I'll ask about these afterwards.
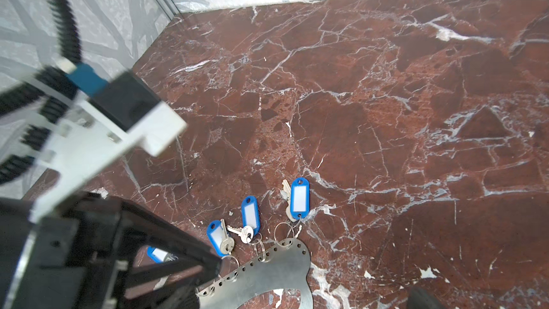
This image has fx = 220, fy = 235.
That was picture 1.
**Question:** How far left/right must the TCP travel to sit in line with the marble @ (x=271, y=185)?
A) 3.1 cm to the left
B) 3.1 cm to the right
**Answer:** A) 3.1 cm to the left

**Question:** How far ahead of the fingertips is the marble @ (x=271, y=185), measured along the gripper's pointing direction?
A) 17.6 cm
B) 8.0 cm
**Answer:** A) 17.6 cm

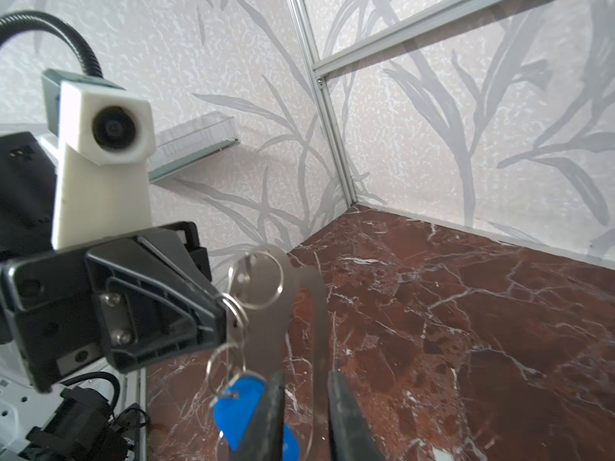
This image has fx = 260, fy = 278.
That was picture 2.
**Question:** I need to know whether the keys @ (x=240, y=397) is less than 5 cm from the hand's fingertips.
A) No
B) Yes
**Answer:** B) Yes

